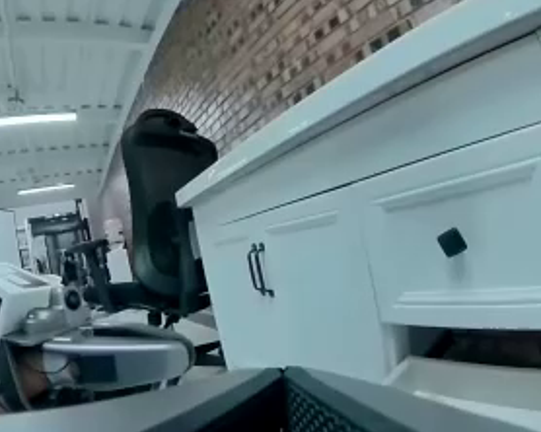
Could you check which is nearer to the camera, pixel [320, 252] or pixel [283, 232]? pixel [320, 252]
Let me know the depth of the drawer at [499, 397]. approximately 29.9 centimeters
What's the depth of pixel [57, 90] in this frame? approximately 314.9 centimeters
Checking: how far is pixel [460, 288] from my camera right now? approximately 31.7 centimeters
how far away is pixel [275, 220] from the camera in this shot approximately 60.5 centimeters
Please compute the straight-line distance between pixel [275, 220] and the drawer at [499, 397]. approximately 49.5 centimeters
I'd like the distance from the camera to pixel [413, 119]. approximately 33.9 centimeters
